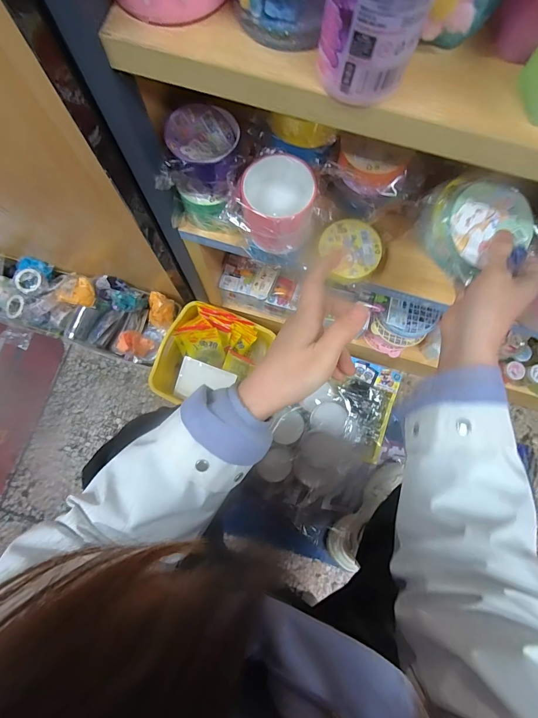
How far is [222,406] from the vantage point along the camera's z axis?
27.6cm

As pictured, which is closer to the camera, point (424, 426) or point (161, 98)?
point (424, 426)

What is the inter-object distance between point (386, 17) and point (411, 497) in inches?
13.59

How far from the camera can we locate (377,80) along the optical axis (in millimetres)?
236

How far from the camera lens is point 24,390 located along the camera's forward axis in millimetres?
875

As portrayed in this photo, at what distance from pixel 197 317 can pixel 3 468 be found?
56.7cm

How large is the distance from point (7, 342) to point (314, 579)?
3.008 feet

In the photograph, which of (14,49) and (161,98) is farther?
(161,98)

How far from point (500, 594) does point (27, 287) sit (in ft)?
3.126

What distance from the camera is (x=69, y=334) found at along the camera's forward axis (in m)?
0.790

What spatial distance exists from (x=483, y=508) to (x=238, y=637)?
0.202m

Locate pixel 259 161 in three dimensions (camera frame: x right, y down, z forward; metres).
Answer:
(-0.011, -0.223, 0.402)

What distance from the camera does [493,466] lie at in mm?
285

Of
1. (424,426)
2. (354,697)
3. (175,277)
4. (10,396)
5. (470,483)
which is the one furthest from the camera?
(10,396)

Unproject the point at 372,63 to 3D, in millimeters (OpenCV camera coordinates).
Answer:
(65, -186, 224)

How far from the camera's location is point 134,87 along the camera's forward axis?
1.061 ft

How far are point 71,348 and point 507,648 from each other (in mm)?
937

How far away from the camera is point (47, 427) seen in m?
0.834

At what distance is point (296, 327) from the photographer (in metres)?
0.284

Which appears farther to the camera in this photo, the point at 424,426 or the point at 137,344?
the point at 137,344

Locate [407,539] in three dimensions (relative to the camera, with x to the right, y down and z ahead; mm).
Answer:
(120, 157, 310)

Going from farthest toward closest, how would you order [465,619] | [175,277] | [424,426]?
[175,277], [424,426], [465,619]

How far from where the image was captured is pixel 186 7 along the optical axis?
0.834ft
